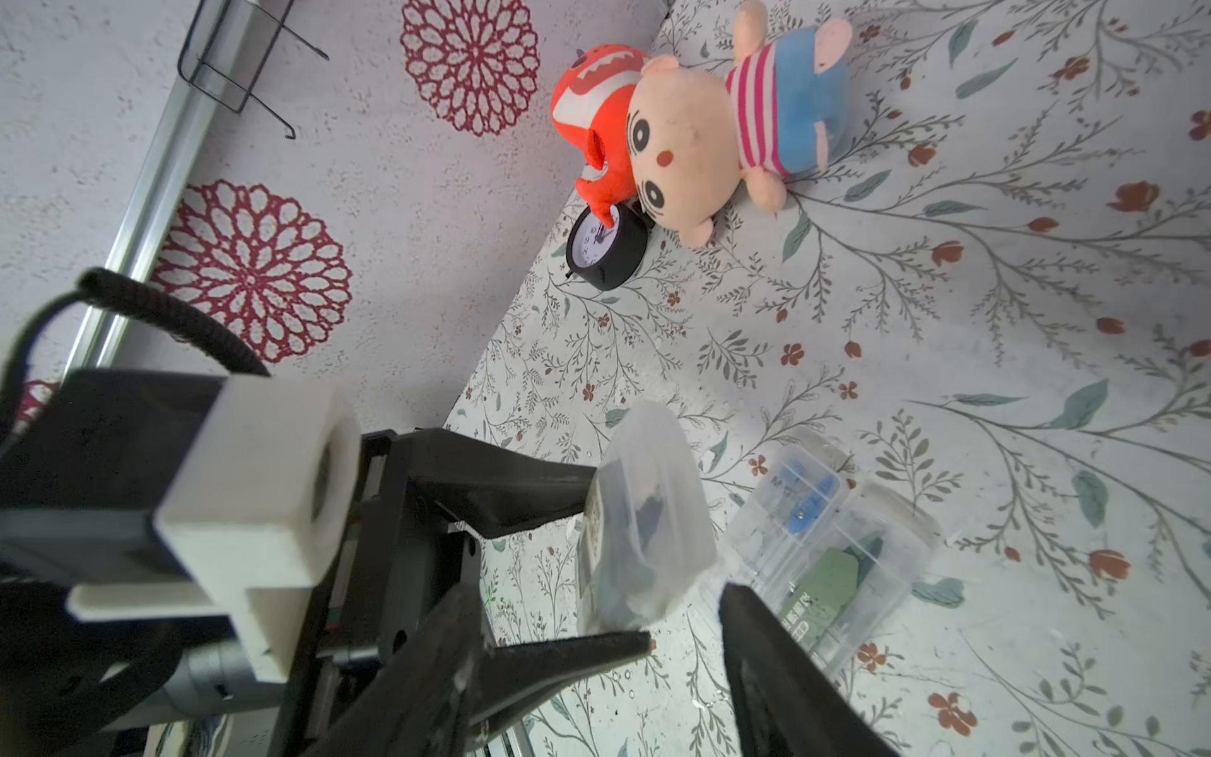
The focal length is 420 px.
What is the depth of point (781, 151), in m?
0.313
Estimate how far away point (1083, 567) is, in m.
0.192
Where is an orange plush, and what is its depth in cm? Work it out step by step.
Position in the image: (590, 101)
Edge pixels: (589, 207), (602, 45)
Size in pixels = √((602 - 589)² + (207 - 45)²) = 163 px
Physical size ≈ 17.9 cm
Depth = focal length × physical size / size in pixels = 420 × 17.9 / 163 = 46.1 cm
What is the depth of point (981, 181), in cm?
26.1
